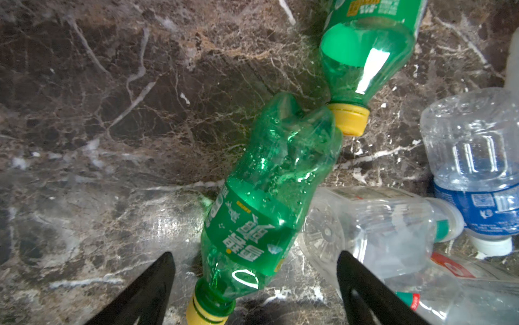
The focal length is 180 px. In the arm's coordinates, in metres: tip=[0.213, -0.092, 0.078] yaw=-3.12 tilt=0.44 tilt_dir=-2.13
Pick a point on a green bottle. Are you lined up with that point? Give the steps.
Green bottle: pixel (255, 220)
Going straight down, the gripper lands at: (247, 250)
Gap right in the picture ~ 0.004 m
Gap up in the picture ~ 0.016 m
Picture right, in the arm's axes = (cos(yaw), sin(yaw)) = (cos(-3.12), sin(-3.12)) = (-1.000, -0.022)
Picture up, in the arm's axes = (-sin(yaw), cos(yaw)) = (0.022, -1.000)
Move = gap right * picture right + gap up * picture up = 0.004 * (-1.000, -0.022) + 0.016 * (0.022, -1.000) = (-0.004, -0.016) m
New position = tip + move = (0.213, -0.092) + (-0.004, -0.016) = (0.209, -0.108) m
Distance to move = sqrt((-0.004)**2 + (-0.016)**2) = 0.016 m
Lined up (within 0.02 m)? 0.016 < 0.02, so yes
